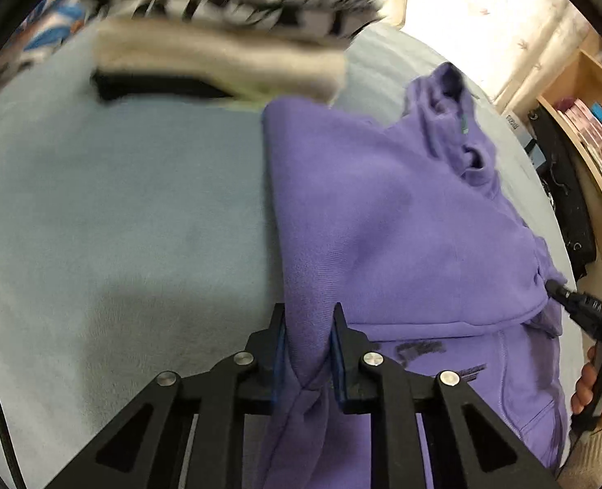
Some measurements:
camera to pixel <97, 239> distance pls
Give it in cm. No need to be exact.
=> 11 centimeters
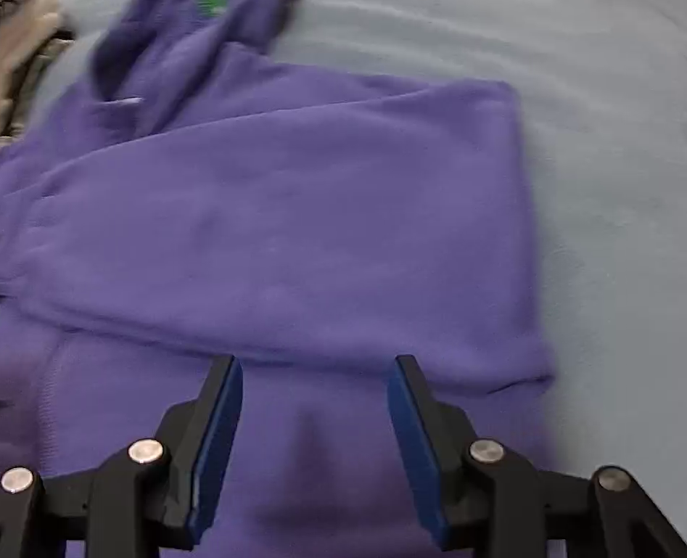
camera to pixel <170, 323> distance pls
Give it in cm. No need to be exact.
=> 21 centimeters
